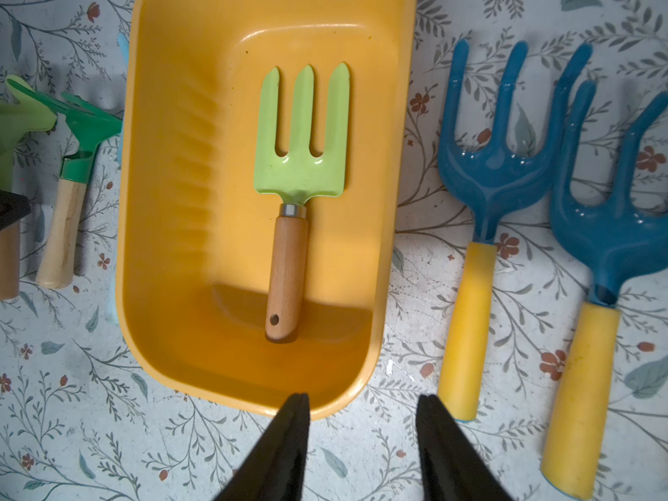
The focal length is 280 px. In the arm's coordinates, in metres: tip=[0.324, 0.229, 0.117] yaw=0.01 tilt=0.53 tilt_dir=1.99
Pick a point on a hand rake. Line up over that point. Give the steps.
Hand rake: pixel (297, 183)
Spot straight below the gripper: (403, 327)
Error right in the image: about -0.078 m
Error up in the image: about 0.098 m
Image right, in the arm's axes = (cos(yaw), sin(yaw)) = (cos(0.01), sin(0.01)) = (1.000, 0.010)
Image up, in the arm's axes = (-sin(yaw), cos(yaw)) = (-0.010, 1.000)
Move = error right * image right + error up * image up = -0.078 * (1.000, 0.010) + 0.098 * (-0.010, 1.000) = (-0.079, 0.097) m
New position = tip + move = (0.324, 0.229) + (-0.079, 0.097) = (0.245, 0.326) m
Length of the move = sqrt((-0.079)^2 + 0.097^2) = 0.125 m
Lined up to begin with (within 0.02 m)? 0.125 >= 0.02, so no
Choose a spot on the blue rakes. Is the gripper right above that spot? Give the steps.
Blue rakes: pixel (493, 175)
Spot straight below the gripper: (403, 327)
Error right in the image: about 0.057 m
Error up in the image: about 0.096 m
Image right, in the arm's axes = (cos(yaw), sin(yaw)) = (cos(0.01), sin(0.01)) = (1.000, 0.010)
Image up, in the arm's axes = (-sin(yaw), cos(yaw)) = (-0.010, 1.000)
Move = error right * image right + error up * image up = 0.057 * (1.000, 0.010) + 0.096 * (-0.010, 1.000) = (0.056, 0.097) m
New position = tip + move = (0.324, 0.229) + (0.056, 0.097) = (0.380, 0.326) m
Length of the move = sqrt(0.056^2 + 0.097^2) = 0.112 m
Lined up (within 0.02 m)? 0.112 >= 0.02, so no
